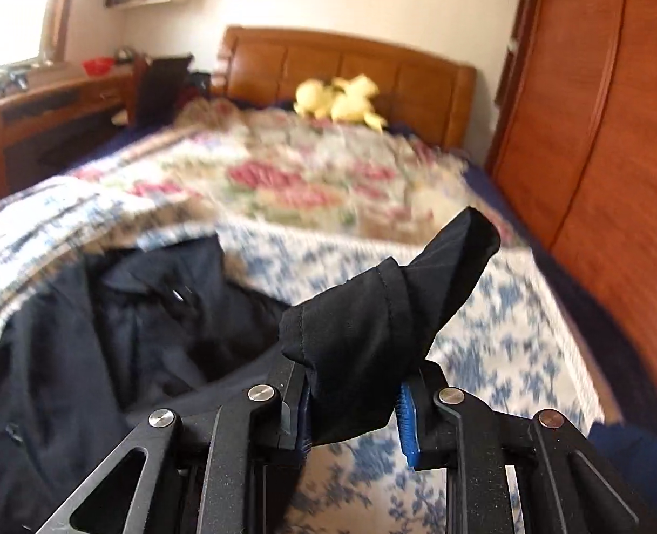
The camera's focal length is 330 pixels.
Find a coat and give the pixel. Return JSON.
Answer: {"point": [93, 346]}
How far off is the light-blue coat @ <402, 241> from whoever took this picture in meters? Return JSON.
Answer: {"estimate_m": null}
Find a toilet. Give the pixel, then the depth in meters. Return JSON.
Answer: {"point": null, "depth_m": null}
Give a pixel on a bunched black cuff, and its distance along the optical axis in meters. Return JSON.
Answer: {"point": [390, 309], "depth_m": 0.089}
